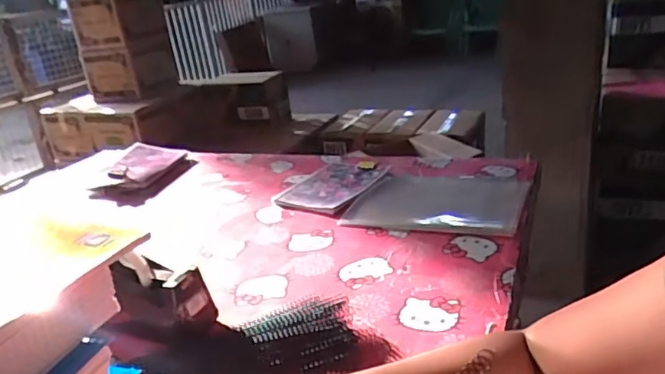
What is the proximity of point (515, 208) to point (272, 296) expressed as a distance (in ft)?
1.533

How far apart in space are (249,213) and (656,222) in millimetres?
1735

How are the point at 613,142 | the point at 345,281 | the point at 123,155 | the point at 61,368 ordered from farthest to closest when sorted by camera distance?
the point at 613,142 > the point at 123,155 > the point at 345,281 > the point at 61,368

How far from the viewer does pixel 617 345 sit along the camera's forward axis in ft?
1.055

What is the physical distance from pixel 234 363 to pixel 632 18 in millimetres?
2354

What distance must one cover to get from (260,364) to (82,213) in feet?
2.527

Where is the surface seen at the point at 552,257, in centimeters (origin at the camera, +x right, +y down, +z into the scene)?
(84.7, 27.0, 211.5)

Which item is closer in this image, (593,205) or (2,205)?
(2,205)

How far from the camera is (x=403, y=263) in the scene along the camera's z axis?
0.854m

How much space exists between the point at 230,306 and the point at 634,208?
178.4cm

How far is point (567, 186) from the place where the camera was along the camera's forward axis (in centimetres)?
205.6

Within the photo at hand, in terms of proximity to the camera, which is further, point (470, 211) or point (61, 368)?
point (470, 211)

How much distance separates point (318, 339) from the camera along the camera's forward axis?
2.209 ft

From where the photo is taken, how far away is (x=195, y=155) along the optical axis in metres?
1.477

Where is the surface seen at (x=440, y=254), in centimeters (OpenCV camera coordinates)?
(17.1, 10.6, 86.9)

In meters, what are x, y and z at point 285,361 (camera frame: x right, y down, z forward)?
(-0.056, 0.207, 0.652)

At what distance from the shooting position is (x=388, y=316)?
2.413ft

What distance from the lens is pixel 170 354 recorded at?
2.099 ft

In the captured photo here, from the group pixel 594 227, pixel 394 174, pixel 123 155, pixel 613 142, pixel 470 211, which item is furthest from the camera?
pixel 594 227

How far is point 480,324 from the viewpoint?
69.6cm

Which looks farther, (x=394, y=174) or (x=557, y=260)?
(x=557, y=260)

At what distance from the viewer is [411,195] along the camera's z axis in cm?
107.7

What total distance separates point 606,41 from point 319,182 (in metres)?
1.759
